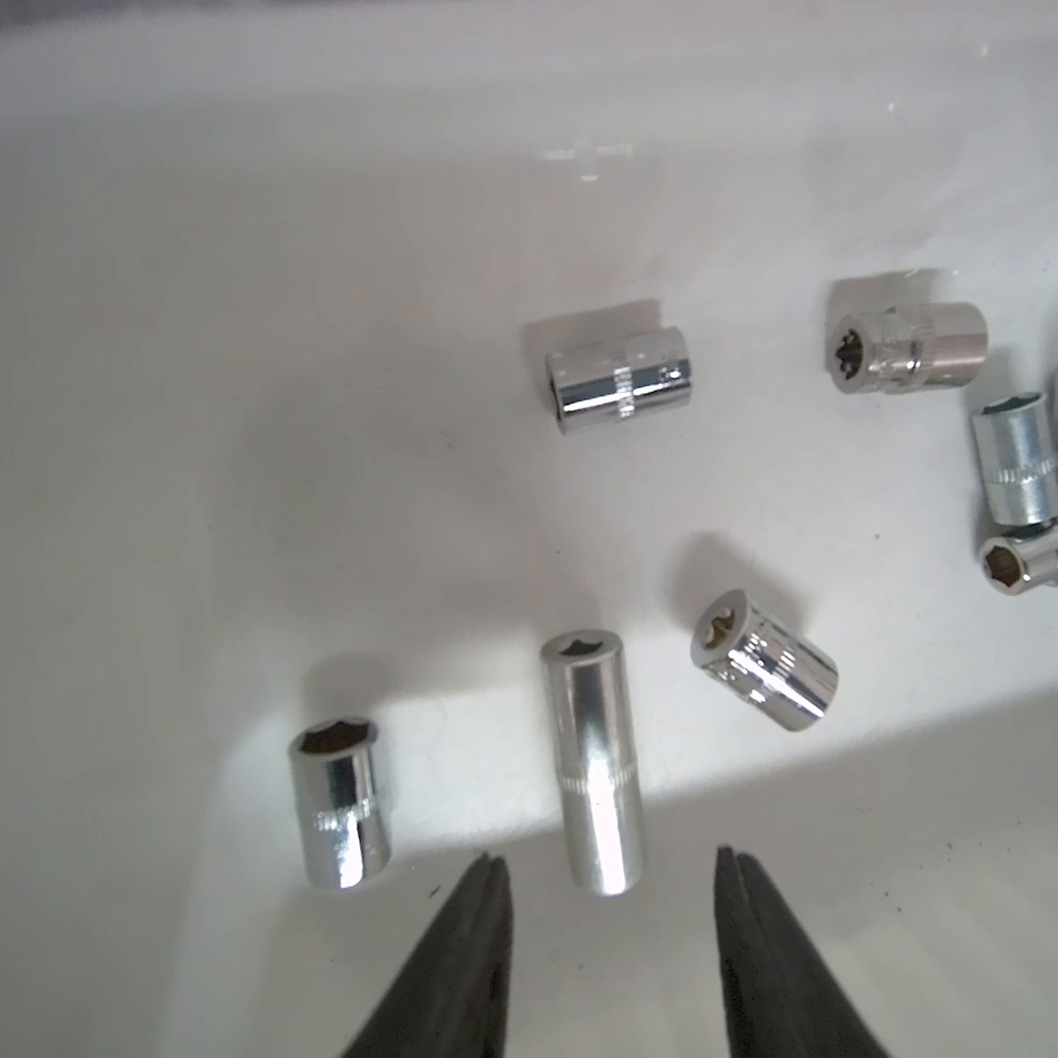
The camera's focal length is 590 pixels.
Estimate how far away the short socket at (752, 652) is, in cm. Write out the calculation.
Real size: about 3.0 cm
Opposite edges: (703, 615), (826, 710)
Size in pixels = sqrt((826 - 703)^2 + (710 - 615)^2) = 155 px
Depth = focal length * real size / size in pixels = 590 * 3.0 / 155 = 11.4 cm
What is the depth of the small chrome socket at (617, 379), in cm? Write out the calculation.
Real size: about 2.5 cm
Opposite edges: (553, 394), (690, 364)
Size in pixels = sqrt((690 - 553)^2 + (394 - 364)^2) = 140 px
Depth = focal length * real size / size in pixels = 590 * 2.5 / 140 = 10.5 cm
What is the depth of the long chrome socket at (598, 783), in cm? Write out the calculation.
Real size: about 5.4 cm
Opposite edges: (579, 631), (612, 895)
Size in pixels = sqrt((612 - 579)^2 + (895 - 631)^2) = 266 px
Depth = focal length * real size / size in pixels = 590 * 5.4 / 266 = 12.0 cm
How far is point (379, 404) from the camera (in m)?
0.104
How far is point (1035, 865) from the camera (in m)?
0.150
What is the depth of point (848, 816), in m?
0.143
